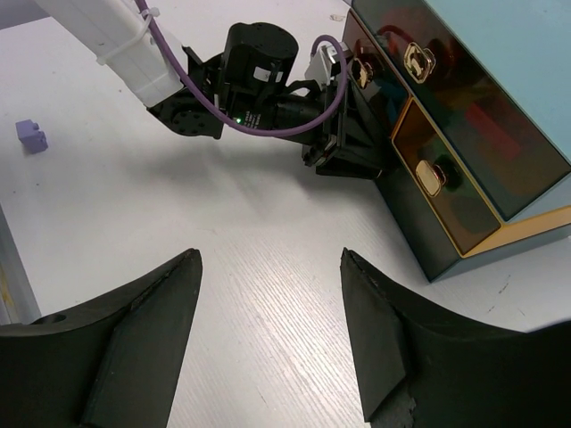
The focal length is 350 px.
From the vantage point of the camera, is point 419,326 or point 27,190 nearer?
point 419,326

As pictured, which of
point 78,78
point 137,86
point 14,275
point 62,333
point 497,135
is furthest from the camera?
point 78,78

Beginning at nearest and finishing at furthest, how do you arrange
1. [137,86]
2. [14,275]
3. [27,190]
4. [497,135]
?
1. [497,135]
2. [137,86]
3. [14,275]
4. [27,190]

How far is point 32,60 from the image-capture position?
578mm

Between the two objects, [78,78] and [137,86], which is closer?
[137,86]

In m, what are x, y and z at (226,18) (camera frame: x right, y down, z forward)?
(-0.115, -0.388, 0.668)

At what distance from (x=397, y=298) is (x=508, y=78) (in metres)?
0.259

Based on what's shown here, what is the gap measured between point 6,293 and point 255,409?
30.7cm

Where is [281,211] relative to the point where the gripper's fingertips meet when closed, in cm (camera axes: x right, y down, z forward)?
(0.1, -2.7, 31.6)

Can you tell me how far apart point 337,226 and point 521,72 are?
0.836ft

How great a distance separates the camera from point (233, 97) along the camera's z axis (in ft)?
1.246

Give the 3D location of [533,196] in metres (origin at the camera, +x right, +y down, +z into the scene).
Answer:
(0.185, -0.017, 0.257)

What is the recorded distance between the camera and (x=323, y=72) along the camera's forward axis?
0.432 metres

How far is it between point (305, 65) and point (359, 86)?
0.202m

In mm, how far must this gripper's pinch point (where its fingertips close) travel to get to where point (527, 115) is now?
225

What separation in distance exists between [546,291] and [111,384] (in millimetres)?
518

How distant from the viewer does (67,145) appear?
0.496 metres

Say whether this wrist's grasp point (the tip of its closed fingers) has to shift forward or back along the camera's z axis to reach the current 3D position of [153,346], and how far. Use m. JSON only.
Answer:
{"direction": "back", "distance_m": 0.053}

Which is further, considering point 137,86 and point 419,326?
point 137,86

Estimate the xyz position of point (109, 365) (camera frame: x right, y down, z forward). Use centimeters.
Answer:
(-3.7, 3.1, 7.3)

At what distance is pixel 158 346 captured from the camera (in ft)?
0.328

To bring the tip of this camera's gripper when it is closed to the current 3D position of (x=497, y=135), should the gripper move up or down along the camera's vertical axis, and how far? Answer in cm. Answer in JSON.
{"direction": "up", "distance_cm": 8.4}

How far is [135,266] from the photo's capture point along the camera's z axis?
415 millimetres

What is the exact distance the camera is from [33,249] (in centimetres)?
41.6

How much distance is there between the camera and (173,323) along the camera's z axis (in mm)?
113

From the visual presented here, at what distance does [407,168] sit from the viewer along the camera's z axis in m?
0.402

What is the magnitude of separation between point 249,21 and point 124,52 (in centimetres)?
42.5
